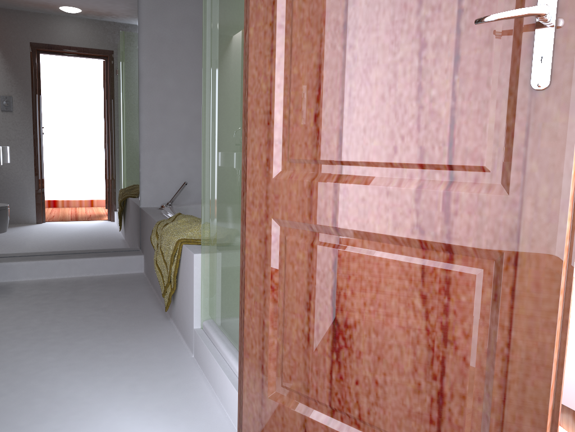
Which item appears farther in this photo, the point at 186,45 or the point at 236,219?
the point at 186,45

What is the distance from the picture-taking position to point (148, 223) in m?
3.32

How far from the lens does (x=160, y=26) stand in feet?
11.8

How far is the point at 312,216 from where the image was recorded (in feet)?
3.42

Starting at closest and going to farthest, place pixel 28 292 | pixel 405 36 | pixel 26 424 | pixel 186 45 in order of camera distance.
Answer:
pixel 405 36 → pixel 26 424 → pixel 28 292 → pixel 186 45

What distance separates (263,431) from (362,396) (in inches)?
12.8

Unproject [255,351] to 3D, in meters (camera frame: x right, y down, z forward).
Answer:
(-0.08, 0.32, 1.19)

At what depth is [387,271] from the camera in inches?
36.9

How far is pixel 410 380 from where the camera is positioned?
3.02 feet

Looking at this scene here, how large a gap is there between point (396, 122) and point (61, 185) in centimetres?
311

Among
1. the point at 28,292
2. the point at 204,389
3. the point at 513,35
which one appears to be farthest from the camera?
the point at 28,292

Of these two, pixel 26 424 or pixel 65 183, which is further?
pixel 65 183

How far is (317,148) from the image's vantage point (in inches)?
40.3

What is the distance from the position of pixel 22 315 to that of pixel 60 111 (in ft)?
4.83

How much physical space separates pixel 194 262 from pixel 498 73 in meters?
1.56

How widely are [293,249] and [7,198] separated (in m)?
2.94

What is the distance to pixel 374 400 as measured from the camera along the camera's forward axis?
978mm

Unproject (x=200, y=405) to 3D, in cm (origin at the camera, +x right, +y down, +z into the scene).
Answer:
(-31, 66, 174)

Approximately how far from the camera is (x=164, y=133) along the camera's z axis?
3707 mm

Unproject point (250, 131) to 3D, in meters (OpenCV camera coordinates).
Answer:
(-0.09, -0.19, 1.15)

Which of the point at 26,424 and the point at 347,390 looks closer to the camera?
the point at 347,390

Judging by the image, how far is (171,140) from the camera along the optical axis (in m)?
3.73

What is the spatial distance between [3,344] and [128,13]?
2358 millimetres
